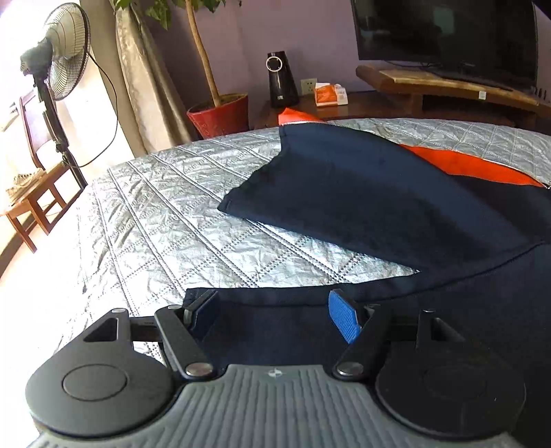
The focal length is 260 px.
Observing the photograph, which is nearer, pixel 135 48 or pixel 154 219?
pixel 154 219

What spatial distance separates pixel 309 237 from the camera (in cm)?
23.8

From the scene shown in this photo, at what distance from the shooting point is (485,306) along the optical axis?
5.23 inches

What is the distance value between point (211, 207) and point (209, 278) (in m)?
0.11

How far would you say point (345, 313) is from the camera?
116 mm

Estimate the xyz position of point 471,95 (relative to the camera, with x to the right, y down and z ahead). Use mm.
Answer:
(770, -542, 663)

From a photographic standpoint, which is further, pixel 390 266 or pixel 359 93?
pixel 359 93

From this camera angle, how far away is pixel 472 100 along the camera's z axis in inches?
29.57

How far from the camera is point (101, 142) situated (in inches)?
35.67

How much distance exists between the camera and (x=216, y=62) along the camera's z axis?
3.490ft

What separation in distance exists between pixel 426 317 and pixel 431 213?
178 millimetres

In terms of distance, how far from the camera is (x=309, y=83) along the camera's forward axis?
43.89 inches

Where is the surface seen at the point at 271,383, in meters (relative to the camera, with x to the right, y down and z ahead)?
(-0.001, 0.037, 0.056)

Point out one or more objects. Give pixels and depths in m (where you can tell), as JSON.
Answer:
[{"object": "standing fan", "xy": [58, 58]}, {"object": "black speaker", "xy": [282, 79], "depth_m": 0.927}, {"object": "wooden chair", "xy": [38, 187]}, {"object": "TV", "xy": [447, 34]}, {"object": "red plant pot", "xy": [220, 115], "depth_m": 0.852}, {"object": "silver quilted bed cover", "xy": [165, 220], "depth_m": 0.305}]

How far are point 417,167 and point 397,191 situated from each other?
36mm

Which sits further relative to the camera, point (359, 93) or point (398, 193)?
point (359, 93)

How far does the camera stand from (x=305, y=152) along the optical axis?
0.34 metres

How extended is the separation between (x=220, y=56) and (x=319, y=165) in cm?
112.9
